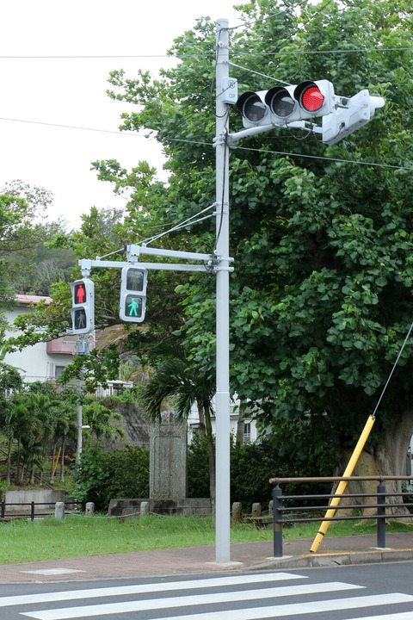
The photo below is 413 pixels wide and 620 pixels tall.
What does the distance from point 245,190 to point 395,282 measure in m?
3.40

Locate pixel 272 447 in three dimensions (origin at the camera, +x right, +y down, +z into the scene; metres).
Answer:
(1.96, 4.08, 26.42)

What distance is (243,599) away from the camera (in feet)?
31.6

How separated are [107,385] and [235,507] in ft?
18.9

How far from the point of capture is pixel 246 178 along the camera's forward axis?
16.8 m

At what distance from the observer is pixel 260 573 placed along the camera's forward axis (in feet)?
39.2

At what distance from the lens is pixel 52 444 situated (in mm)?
45438

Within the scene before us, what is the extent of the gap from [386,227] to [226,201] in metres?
4.33

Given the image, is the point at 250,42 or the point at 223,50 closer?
the point at 223,50

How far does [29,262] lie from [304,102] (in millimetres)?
56414

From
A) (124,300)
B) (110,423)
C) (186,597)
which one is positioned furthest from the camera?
(110,423)

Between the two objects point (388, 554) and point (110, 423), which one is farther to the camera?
point (110, 423)

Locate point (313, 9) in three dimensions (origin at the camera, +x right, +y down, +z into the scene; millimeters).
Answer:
(2170, -6076, 18000)

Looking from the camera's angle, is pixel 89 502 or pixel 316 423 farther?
pixel 89 502

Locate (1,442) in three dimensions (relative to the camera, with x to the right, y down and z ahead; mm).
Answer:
(-10546, 6788, 45656)

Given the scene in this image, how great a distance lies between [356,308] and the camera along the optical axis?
1561cm

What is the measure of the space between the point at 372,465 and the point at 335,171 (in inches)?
255

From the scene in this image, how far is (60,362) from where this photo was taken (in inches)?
2111

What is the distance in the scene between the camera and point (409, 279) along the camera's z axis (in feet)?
52.7

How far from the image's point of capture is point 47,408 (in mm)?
40750

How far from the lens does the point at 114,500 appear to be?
88.6 feet

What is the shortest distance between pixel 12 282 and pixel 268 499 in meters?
21.5

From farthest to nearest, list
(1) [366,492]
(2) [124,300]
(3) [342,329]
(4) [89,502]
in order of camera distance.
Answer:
(4) [89,502] → (1) [366,492] → (3) [342,329] → (2) [124,300]
